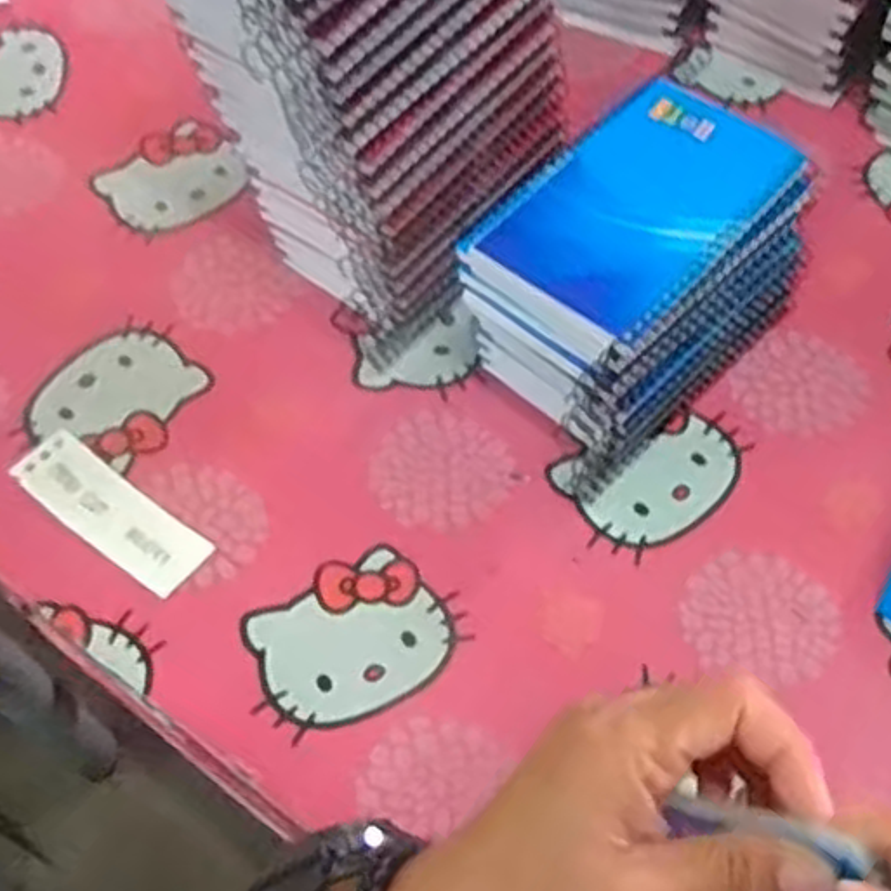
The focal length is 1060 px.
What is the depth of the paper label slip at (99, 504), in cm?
48.2
